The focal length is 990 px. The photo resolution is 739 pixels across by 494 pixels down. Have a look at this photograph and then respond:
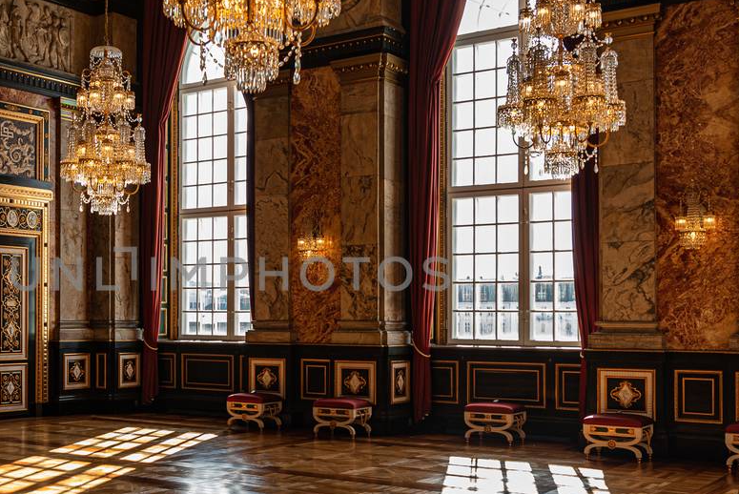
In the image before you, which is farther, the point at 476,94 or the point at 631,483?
the point at 476,94

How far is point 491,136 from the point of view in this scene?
37.4ft

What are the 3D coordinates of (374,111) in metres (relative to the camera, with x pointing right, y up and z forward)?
(0.03, 1.49, 11.03)

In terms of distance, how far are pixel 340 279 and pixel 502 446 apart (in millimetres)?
2540

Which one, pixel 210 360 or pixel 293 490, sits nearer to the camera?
pixel 293 490

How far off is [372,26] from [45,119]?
175 inches

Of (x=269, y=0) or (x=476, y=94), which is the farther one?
(x=476, y=94)

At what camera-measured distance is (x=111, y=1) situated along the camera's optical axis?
1315 centimetres

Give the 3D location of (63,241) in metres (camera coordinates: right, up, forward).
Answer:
(-4.00, 0.07, 12.53)

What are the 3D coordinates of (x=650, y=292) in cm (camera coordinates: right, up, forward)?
(256, -42, 960)

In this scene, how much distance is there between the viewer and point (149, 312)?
1303 centimetres

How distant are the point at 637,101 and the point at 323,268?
3723 millimetres

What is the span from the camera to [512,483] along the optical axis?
776 centimetres

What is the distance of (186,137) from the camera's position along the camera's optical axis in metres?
13.4

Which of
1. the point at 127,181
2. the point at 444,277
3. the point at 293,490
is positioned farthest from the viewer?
the point at 444,277

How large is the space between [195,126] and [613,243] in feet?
19.8

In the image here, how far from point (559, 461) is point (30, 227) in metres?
7.03

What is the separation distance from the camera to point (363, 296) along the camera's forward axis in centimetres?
1099

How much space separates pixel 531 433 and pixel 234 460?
11.4 ft

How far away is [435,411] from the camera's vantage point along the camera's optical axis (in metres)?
11.2

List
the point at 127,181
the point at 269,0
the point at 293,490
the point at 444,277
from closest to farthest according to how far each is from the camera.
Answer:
the point at 269,0 < the point at 293,490 < the point at 127,181 < the point at 444,277

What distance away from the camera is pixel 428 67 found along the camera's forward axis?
1119cm

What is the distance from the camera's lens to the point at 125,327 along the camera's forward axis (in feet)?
42.4
